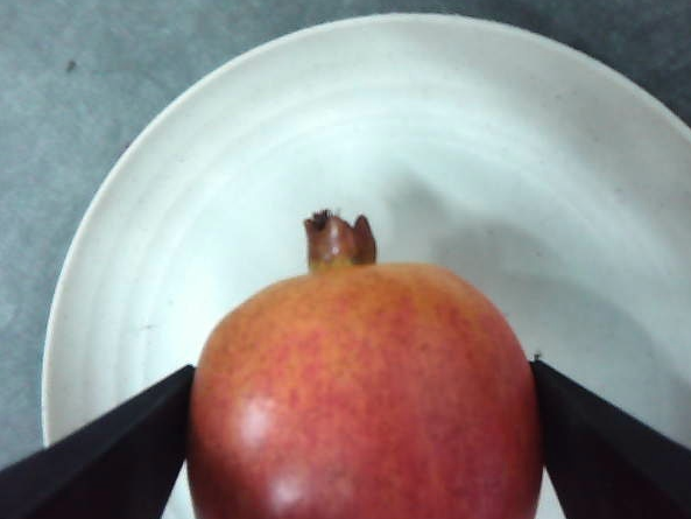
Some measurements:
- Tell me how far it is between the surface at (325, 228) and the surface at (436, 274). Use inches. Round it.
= 1
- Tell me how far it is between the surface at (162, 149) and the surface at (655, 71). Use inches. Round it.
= 5
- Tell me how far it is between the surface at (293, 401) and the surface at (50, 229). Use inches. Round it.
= 6
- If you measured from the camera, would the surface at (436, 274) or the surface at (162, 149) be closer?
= surface at (436, 274)
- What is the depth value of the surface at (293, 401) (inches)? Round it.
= 3
